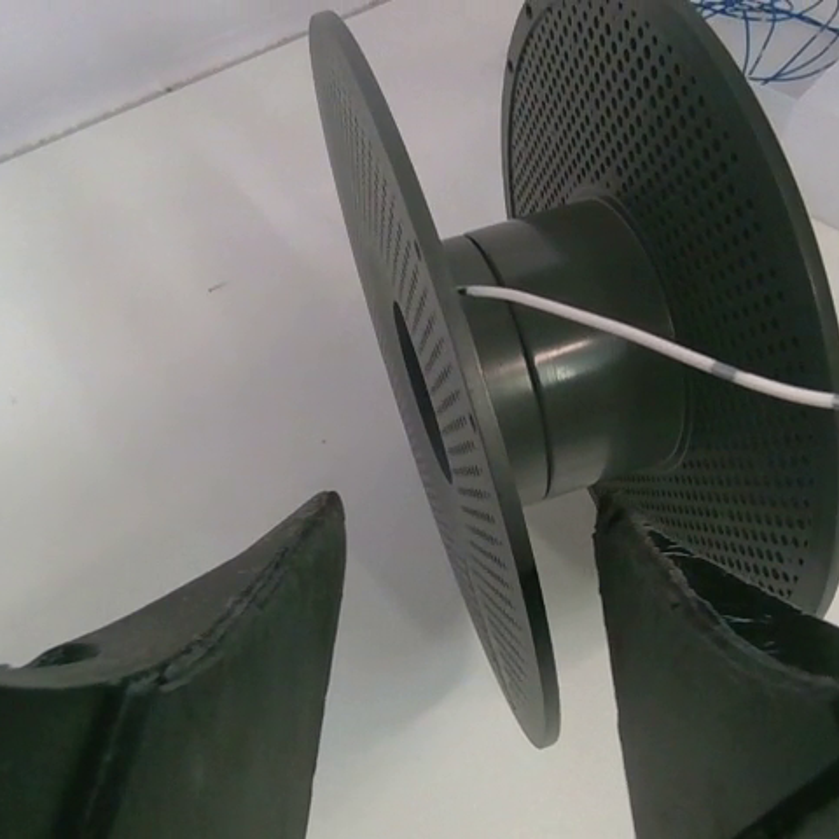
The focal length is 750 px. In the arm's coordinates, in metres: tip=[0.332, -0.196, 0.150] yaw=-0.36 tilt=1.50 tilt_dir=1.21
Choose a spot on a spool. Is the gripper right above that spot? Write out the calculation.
Spool: at (656, 231)
Spot straight below the gripper: (469, 511)
Gap right in the image ≈ 0.043 m
Gap up in the image ≈ 0.060 m
Image right, in the arm's axes = (cos(yaw), sin(yaw)) = (cos(-0.36), sin(-0.36)) = (0.936, -0.352)
Image up, in the arm's axes = (-sin(yaw), cos(yaw)) = (0.352, 0.936)
Move = gap right × image right + gap up × image up = 0.043 × (0.936, -0.352) + 0.060 × (0.352, 0.936) = (0.061, 0.041) m
Goal = tip + move = (0.332, -0.196) + (0.061, 0.041) = (0.393, -0.155) m
Length of the move = √(0.061² + 0.041²) = 0.073 m
Lined up (within 0.02 m)? 0.073 ≥ 0.02, so no
